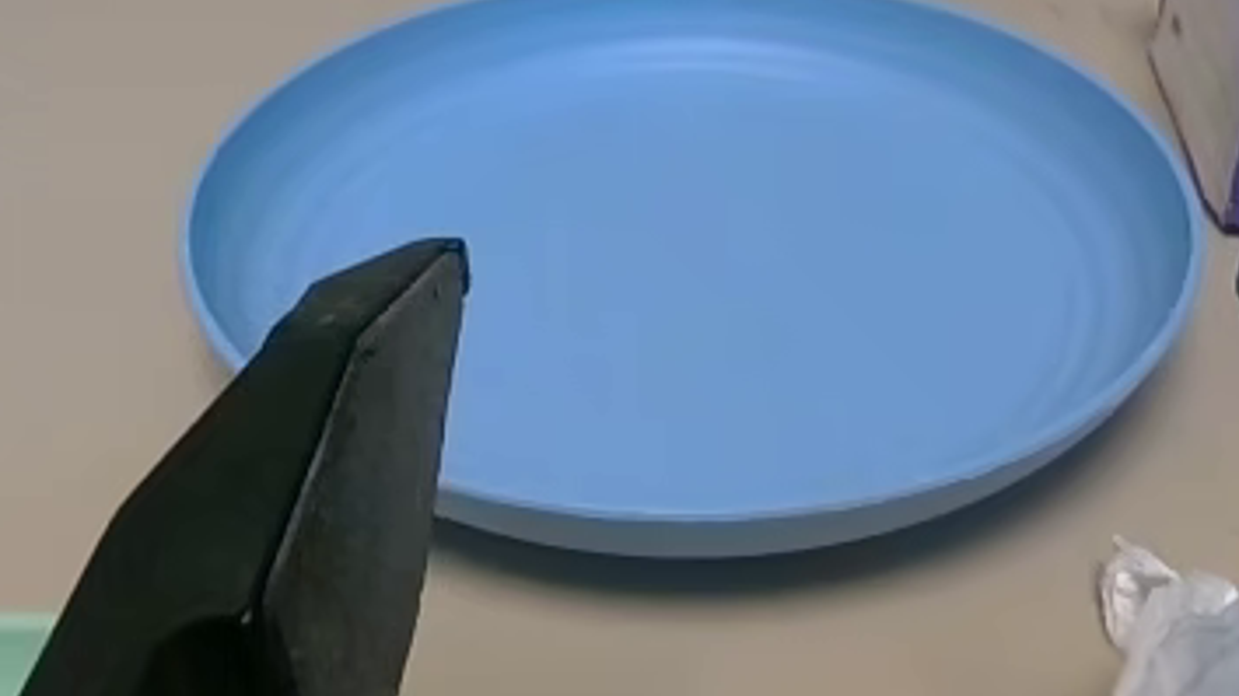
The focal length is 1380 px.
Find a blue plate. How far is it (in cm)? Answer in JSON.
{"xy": [820, 250], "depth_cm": 27.5}
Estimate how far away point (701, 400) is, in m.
0.236
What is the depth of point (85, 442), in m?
0.232
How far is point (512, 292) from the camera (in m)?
0.262
